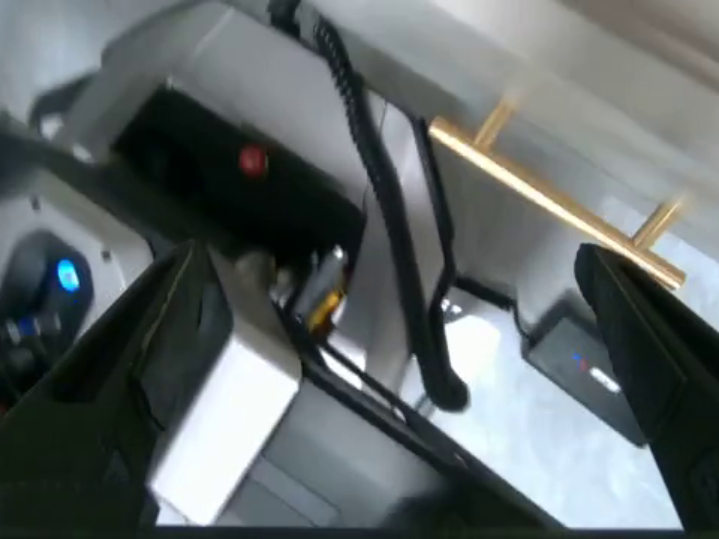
- In this picture, how far from the camera is point (360, 138)?
- Approx. 17.3 in
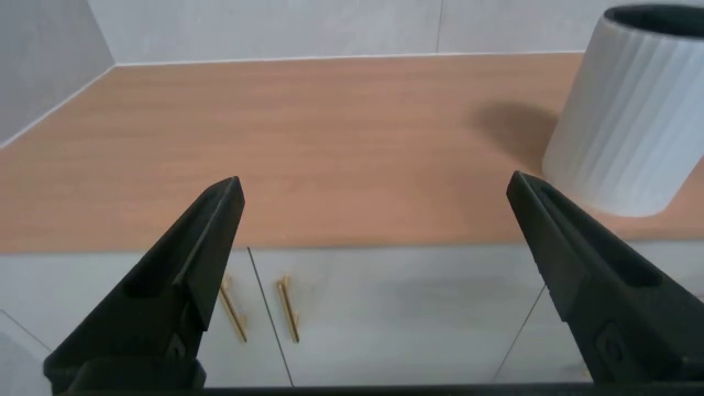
- In this picture, how far from the camera is the holder at (631, 110)?
- Approx. 14.1 in
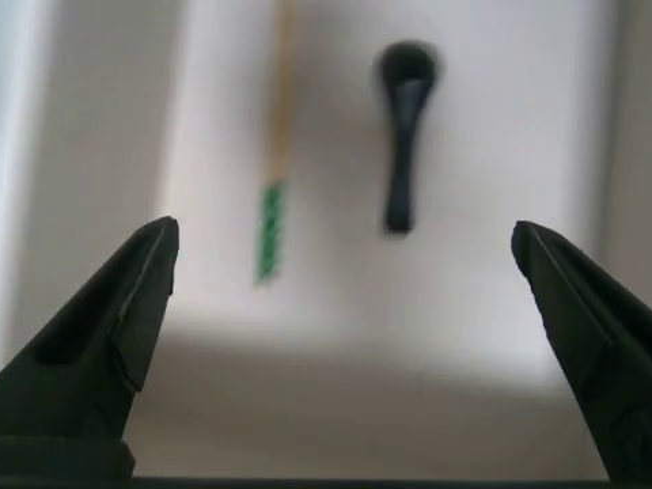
- In this picture, how far from the camera is the spoon at (404, 136)?
- Approx. 12.6 in
